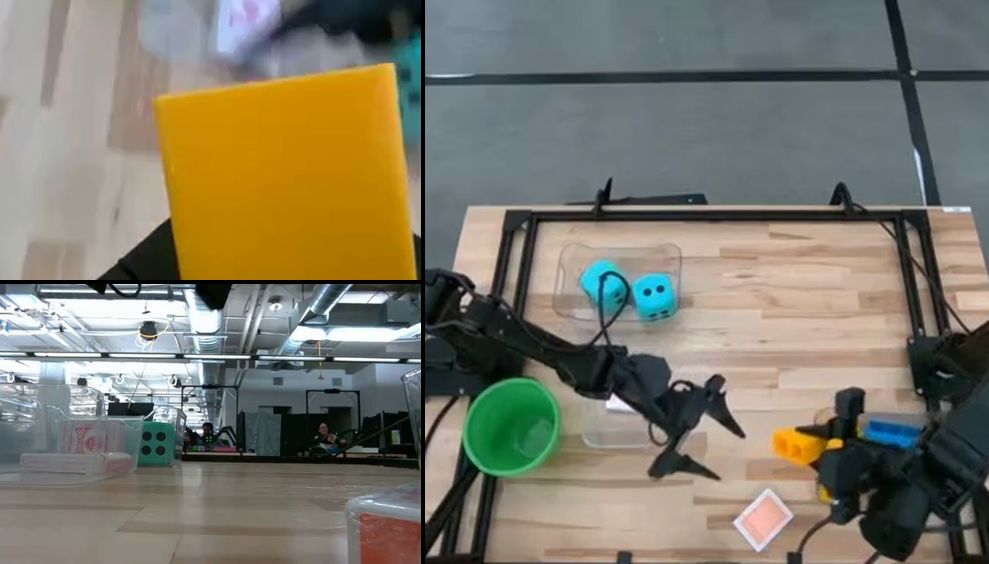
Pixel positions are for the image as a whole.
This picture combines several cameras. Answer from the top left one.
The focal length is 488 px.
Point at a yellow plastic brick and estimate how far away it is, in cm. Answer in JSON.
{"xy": [292, 209], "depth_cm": 6.7}
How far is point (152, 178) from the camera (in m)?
0.376
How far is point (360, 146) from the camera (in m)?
0.066
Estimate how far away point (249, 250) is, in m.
0.067
